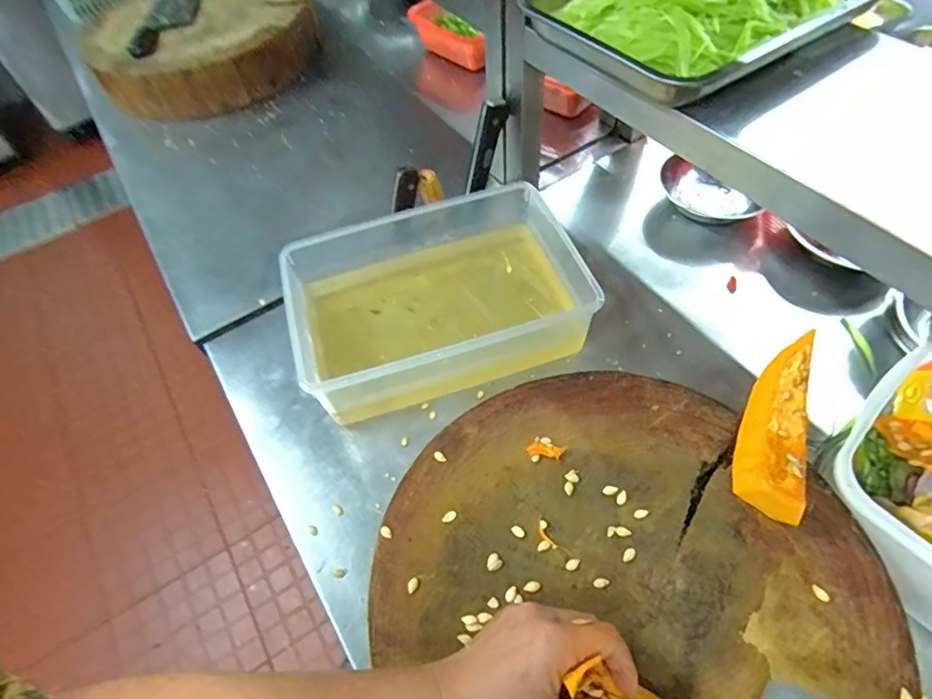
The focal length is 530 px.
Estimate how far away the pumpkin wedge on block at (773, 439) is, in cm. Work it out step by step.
Opposite edges: (808, 330), (797, 526)
Physical size ≈ 16.9 cm
Apparent size = √((808 − 797)² + (526 − 330)²) = 196 px
Distance from the camera = focal length × physical size / apparent size = 530 × 16.9 / 196 = 45.7 cm
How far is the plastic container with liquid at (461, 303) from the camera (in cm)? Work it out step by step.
Opposite edges: (292, 352), (588, 268)
Physical size ≈ 38.5 cm
Apparent size = √((588 − 292)² + (352 − 268)²) = 308 px
Distance from the camera = focal length × physical size / apparent size = 530 × 38.5 / 308 = 66.2 cm
